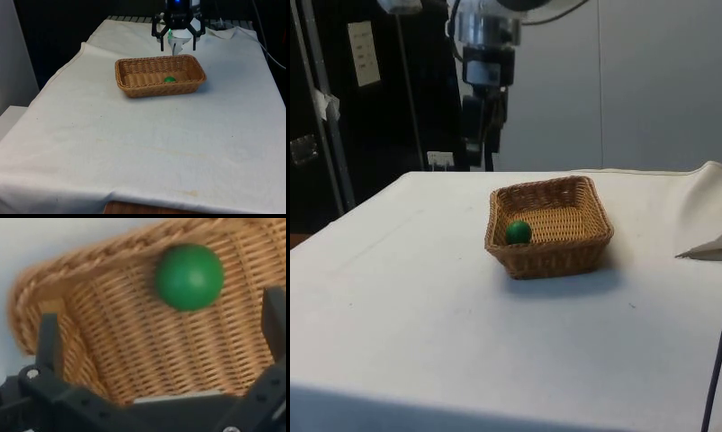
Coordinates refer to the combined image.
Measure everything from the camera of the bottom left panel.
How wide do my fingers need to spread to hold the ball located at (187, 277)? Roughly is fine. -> 4 cm
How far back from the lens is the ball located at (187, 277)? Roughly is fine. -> 36 cm
